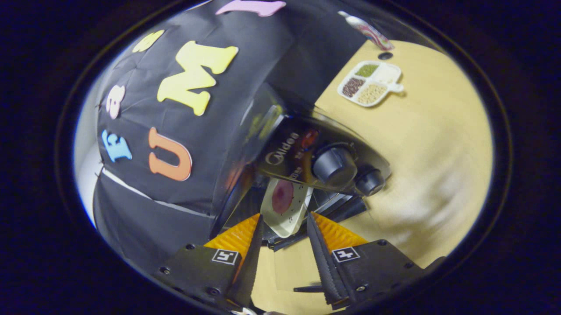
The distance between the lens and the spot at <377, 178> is 124 mm.
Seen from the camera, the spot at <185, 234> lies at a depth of 564 mm.
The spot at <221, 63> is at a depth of 397 mm.
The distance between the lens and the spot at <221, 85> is 448 mm.
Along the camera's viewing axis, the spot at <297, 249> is 267 mm out.
